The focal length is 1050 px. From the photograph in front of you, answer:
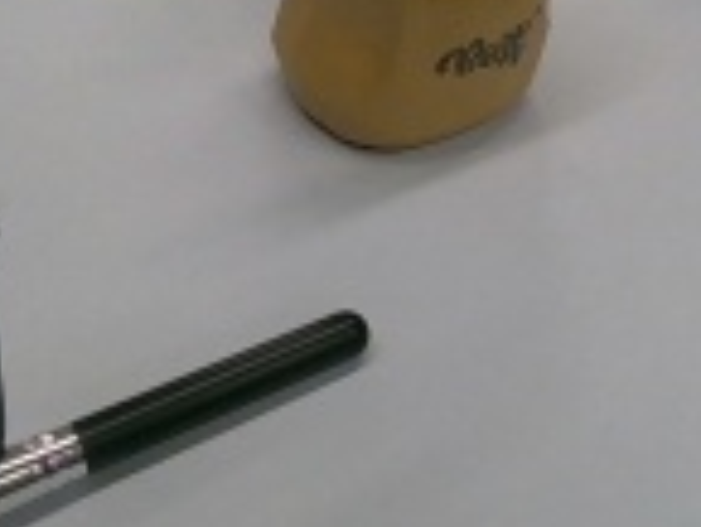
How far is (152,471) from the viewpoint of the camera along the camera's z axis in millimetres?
234

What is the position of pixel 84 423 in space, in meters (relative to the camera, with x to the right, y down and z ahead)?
(-0.057, 0.034, 0.228)

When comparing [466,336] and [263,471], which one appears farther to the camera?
[466,336]

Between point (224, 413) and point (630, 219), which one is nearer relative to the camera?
point (224, 413)

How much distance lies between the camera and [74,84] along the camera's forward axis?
0.332 meters

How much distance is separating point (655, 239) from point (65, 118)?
17.9 centimetres

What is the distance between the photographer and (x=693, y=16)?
38.5cm

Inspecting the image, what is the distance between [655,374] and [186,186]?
138mm

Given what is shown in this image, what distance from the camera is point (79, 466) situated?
22.3cm

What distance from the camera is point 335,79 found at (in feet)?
0.989

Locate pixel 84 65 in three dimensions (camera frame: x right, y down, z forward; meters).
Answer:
(-0.087, -0.065, 0.339)

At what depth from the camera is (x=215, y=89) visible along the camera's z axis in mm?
334

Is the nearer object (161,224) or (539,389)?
(539,389)

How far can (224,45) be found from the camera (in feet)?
1.154

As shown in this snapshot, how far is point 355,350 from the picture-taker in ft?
0.838

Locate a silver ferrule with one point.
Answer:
(36, 461)

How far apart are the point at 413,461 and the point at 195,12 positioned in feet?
0.642

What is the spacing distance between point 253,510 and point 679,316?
0.124 metres
